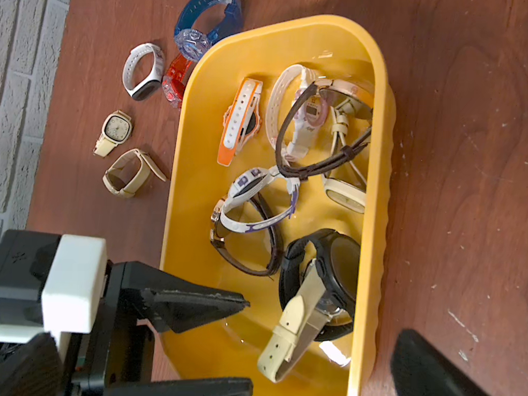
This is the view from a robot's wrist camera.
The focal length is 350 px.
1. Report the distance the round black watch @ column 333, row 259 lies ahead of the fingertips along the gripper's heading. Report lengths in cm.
10.7 cm.
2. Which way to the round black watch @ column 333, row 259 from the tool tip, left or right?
Right.
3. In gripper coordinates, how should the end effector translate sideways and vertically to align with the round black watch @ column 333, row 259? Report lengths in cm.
6.3 cm right, 6.4 cm down.
